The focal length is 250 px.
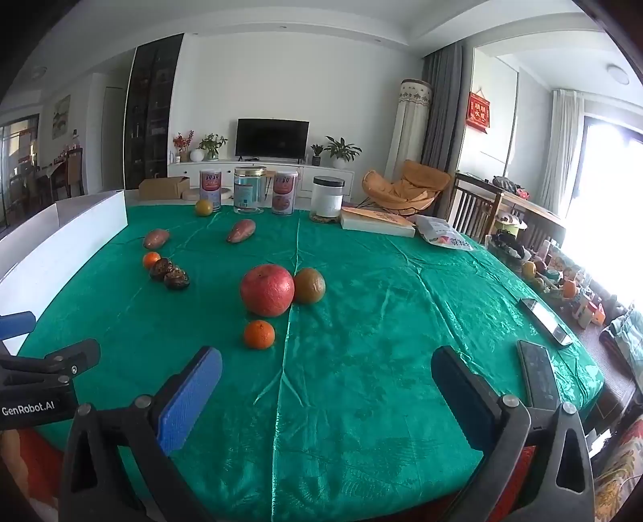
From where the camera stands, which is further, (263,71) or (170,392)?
(263,71)

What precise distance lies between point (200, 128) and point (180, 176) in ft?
2.046

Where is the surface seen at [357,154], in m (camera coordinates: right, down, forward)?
(0.376, -1.409, 2.660)

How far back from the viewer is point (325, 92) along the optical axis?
2.259m

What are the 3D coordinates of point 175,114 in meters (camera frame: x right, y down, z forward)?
(-1.733, -1.858, 2.024)

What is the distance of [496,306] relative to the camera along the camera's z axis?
37.2 cm

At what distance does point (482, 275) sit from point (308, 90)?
108.92 inches

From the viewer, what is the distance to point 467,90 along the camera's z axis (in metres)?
1.745

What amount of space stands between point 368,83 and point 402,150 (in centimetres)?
97.0

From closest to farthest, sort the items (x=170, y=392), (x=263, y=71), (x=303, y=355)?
(x=170, y=392)
(x=303, y=355)
(x=263, y=71)

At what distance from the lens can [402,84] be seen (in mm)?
2149

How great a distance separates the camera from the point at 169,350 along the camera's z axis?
0.204 metres

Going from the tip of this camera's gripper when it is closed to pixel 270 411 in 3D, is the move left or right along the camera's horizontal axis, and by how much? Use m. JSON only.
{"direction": "left", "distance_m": 0.046}

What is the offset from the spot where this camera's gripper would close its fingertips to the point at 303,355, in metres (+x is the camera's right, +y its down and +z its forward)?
(-0.023, 0.046, 0.111)

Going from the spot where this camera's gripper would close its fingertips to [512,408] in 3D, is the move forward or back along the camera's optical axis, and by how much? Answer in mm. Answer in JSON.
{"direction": "back", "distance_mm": 76}

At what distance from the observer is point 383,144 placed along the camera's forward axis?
2.636m

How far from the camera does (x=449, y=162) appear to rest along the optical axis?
2.112m

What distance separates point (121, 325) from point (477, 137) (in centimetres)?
309.4

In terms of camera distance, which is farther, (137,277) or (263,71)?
(263,71)

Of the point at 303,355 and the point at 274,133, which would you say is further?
the point at 274,133

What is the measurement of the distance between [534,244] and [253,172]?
2.695m

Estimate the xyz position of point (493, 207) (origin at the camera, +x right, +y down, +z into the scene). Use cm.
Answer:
(132.3, -52.3, 156.6)

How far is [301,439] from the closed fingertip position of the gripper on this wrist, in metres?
0.099

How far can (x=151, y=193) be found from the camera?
81.41 inches

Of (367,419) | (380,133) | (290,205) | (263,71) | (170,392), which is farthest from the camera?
(380,133)

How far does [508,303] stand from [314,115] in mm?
2769

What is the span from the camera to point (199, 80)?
188.5 centimetres
